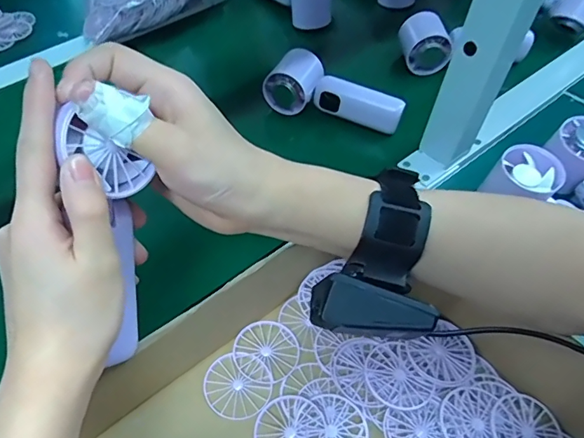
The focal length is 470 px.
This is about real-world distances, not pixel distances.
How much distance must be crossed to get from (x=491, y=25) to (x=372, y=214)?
0.741ft

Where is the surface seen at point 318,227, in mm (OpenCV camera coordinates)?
(14, 5, 272)

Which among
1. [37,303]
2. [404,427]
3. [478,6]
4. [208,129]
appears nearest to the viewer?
[37,303]

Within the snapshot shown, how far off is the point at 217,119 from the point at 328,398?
213 millimetres

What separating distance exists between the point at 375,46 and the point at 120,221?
630mm

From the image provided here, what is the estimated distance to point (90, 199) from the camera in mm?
214

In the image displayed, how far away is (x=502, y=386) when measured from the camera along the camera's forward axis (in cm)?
34.8

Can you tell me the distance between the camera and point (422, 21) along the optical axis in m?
0.612

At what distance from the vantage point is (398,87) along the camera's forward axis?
64.3 centimetres

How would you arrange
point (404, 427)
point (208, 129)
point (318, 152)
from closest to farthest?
1. point (208, 129)
2. point (404, 427)
3. point (318, 152)

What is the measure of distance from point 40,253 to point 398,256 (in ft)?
0.616

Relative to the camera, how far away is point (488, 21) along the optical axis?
0.392 meters

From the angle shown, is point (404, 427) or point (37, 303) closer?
point (37, 303)

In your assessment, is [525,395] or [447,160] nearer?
[525,395]

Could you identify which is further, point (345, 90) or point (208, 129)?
point (345, 90)

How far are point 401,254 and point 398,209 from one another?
0.026 metres

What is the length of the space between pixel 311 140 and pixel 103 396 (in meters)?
0.373

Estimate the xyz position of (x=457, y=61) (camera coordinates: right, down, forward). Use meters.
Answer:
(0.143, -0.136, 0.431)

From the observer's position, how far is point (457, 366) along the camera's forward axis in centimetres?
35.5

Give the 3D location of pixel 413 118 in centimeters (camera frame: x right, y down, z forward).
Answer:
(16.2, -13.5, 66.2)

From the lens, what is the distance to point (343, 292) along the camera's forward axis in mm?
268

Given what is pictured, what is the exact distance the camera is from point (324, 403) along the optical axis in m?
0.336

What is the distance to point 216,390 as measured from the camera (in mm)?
342
